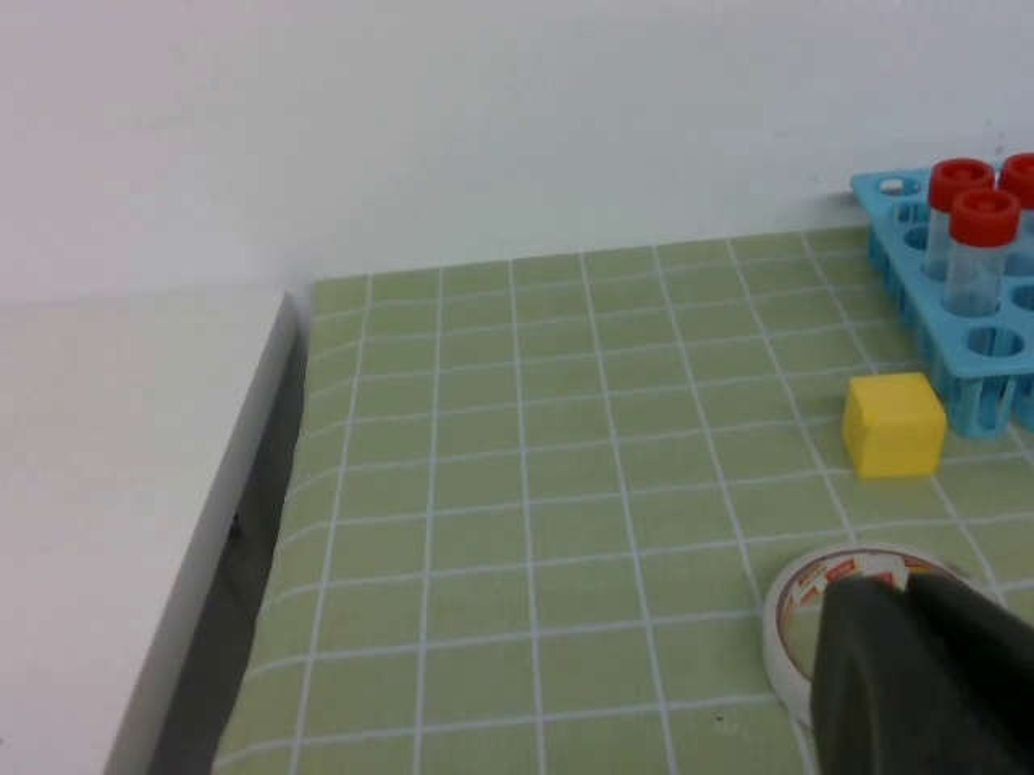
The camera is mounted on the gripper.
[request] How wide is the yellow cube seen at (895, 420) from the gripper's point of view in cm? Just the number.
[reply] 5.0
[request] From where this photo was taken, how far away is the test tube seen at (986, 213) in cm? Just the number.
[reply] 46.2
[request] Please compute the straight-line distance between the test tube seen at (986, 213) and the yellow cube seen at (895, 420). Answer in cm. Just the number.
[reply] 10.4
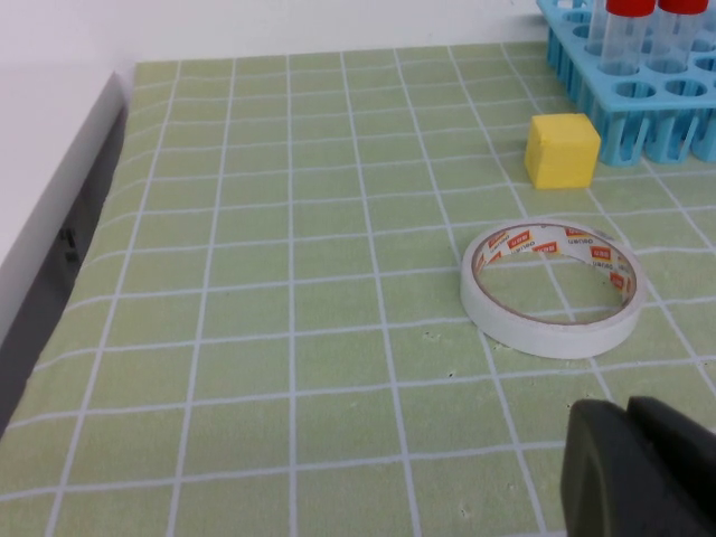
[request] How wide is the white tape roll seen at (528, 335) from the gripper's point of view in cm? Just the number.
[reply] 9.2
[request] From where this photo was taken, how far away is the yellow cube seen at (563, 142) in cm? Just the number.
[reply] 44.3
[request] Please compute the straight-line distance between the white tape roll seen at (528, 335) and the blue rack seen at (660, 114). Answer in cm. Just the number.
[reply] 21.5
